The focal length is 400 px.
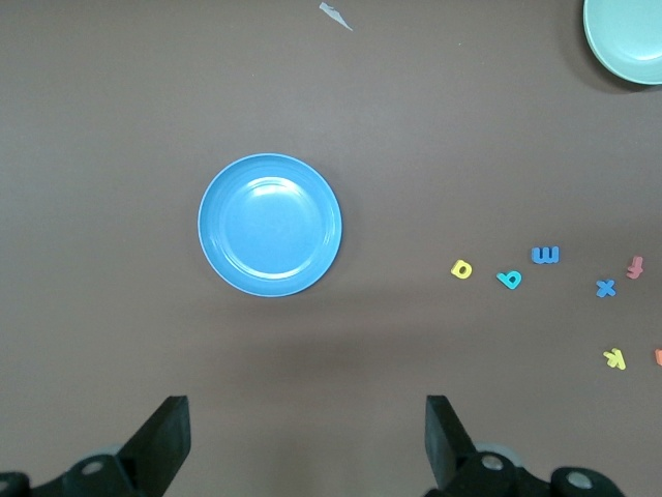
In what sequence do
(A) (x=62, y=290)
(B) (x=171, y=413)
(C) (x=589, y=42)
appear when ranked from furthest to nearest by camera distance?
(A) (x=62, y=290), (C) (x=589, y=42), (B) (x=171, y=413)

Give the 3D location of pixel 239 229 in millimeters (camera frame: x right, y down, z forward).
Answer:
(-134, -34, 568)

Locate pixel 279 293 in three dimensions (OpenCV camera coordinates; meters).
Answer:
(-0.076, 0.057, 0.564)

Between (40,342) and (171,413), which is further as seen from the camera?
(40,342)

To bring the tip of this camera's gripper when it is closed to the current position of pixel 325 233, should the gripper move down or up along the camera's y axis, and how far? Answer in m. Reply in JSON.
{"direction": "up", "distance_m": 0.090}

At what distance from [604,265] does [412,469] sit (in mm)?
425

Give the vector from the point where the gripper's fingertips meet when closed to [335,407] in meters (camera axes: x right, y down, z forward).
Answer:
(0.012, 0.173, 0.446)

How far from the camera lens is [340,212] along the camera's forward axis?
573 mm

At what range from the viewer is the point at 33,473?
62.4cm

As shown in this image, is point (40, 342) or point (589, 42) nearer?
point (589, 42)

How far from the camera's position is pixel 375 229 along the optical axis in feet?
1.890

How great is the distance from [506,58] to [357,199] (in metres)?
0.280

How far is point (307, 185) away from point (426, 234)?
0.183 meters

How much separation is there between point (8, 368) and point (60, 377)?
78 mm

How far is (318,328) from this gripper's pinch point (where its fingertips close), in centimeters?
43.3

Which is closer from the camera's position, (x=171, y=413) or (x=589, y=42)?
(x=171, y=413)

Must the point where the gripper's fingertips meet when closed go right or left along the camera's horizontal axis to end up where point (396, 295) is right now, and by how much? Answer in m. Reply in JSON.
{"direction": "right", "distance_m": 0.102}

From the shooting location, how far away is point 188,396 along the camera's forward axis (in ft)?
1.993

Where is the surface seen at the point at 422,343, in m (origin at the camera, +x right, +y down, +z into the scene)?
(0.132, 0.135, 0.598)

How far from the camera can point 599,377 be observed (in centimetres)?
60.7

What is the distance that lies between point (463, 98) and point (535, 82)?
0.101m

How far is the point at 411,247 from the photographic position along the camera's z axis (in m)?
0.579

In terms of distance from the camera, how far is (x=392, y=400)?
60.9cm

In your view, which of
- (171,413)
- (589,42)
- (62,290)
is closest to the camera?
(171,413)

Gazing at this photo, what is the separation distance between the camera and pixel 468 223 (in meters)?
0.575

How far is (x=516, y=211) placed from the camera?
22.58 inches

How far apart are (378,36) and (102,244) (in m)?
0.487
